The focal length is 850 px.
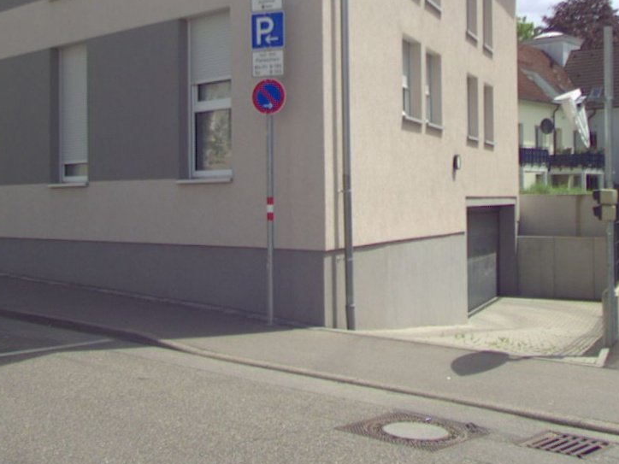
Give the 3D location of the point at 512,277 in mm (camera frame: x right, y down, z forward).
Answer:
(5050, 1092, 21448)

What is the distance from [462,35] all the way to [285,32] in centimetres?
718

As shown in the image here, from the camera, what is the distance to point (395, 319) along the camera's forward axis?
12058 millimetres

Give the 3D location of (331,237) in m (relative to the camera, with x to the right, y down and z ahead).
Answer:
(0.25, 0.06, 9.75)

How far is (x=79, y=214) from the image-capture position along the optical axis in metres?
12.9

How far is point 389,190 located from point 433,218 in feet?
8.07

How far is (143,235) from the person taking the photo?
1185 cm

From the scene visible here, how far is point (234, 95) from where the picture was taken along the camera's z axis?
1049 centimetres

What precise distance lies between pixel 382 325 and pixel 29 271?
6.03 m

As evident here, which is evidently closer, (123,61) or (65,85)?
(123,61)

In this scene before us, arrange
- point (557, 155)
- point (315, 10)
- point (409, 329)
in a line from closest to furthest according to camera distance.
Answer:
point (315, 10) < point (409, 329) < point (557, 155)

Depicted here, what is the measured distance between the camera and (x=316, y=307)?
9.83 meters

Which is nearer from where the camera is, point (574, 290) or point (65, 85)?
point (65, 85)

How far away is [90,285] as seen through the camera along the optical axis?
12.8 meters

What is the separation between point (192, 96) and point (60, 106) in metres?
3.19

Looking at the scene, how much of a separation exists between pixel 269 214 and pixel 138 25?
12.6 ft

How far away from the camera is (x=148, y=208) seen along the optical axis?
11751 millimetres

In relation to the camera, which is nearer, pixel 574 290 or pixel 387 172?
pixel 387 172

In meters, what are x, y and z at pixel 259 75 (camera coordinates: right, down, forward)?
(-0.58, -1.76, 9.77)

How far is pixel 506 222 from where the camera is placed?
21436 millimetres

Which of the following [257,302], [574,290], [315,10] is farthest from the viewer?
[574,290]

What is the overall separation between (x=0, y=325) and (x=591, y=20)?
251 ft

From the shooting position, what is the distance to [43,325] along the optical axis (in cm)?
1031
